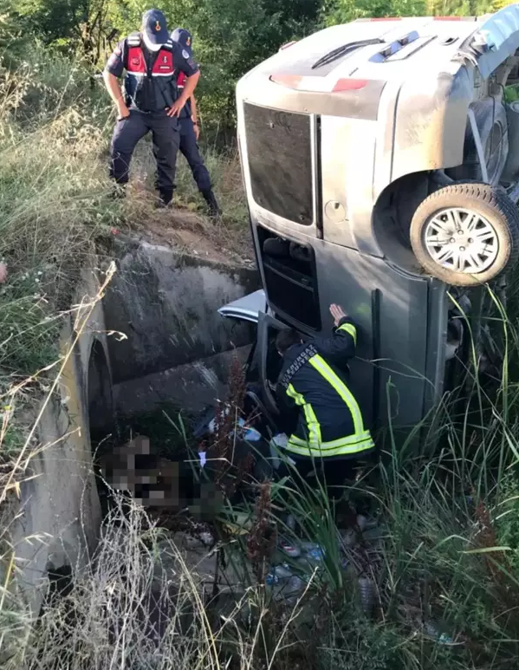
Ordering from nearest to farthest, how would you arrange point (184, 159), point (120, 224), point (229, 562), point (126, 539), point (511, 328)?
1. point (126, 539)
2. point (229, 562)
3. point (511, 328)
4. point (120, 224)
5. point (184, 159)

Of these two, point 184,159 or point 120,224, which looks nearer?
point 120,224

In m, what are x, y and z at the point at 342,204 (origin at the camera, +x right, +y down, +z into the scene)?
(0.45, -0.70, 3.59)

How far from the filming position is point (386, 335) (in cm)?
380

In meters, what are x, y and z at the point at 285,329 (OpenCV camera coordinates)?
(0.17, -0.03, 4.43)

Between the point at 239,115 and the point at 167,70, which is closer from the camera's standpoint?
the point at 239,115

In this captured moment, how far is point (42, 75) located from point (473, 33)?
16.4 feet

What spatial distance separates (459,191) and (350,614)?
1.90 m

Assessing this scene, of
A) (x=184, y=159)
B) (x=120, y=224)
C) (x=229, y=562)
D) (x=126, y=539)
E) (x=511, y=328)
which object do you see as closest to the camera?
(x=126, y=539)

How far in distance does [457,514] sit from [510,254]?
4.17 feet

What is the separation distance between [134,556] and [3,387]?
117 cm

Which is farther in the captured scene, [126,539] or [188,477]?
[188,477]

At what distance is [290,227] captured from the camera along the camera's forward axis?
12.9ft

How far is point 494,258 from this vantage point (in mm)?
3086

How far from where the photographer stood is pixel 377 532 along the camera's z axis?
11.6 feet

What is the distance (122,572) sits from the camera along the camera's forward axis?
8.29 ft

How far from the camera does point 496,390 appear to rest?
4098 millimetres

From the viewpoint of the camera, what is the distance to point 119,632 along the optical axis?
2210 millimetres

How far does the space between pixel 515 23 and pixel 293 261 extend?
1966 millimetres

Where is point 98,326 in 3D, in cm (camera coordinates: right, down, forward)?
(-122, -7, 505)

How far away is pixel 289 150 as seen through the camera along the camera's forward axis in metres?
3.70

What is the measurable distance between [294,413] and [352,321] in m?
0.75

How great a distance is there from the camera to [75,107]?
20.9ft
